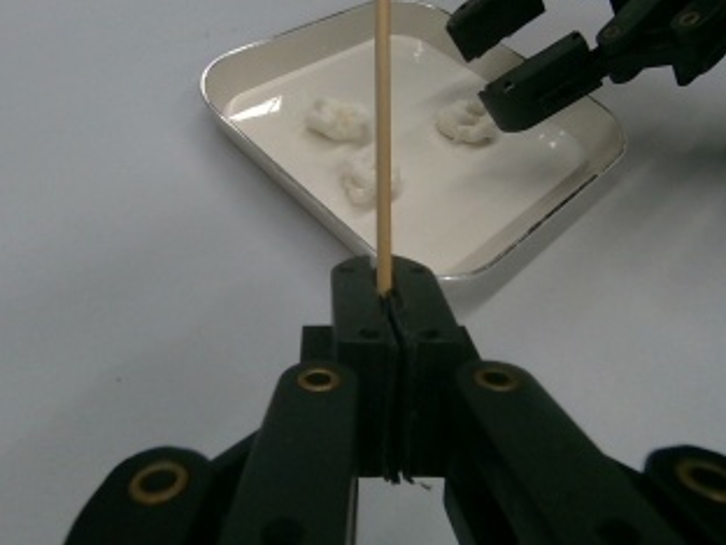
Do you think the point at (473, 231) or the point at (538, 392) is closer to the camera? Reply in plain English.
The point at (538, 392), I think.
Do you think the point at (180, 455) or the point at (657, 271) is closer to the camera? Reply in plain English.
The point at (180, 455), I think.
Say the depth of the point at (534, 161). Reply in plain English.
The camera is 23.8 cm from the point at (534, 161).
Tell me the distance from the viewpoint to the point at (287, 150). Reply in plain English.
Roughly 21.6 cm from the viewpoint.
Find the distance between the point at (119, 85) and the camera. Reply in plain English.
About 22.8 cm from the camera.
